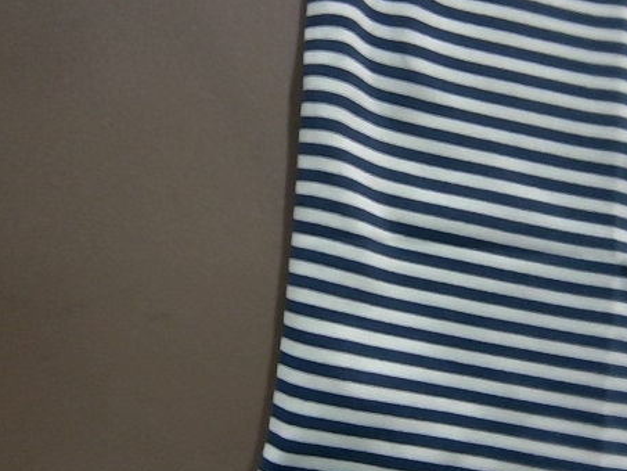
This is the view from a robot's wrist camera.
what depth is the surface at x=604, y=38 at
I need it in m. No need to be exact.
about 0.18 m
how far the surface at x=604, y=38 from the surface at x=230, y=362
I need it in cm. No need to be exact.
about 13 cm
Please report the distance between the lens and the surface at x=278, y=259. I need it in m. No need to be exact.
about 0.16 m
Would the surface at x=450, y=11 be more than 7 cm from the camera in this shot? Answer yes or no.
yes
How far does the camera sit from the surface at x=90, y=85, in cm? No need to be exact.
about 16 cm
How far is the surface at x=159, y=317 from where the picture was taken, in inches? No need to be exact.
about 6 in
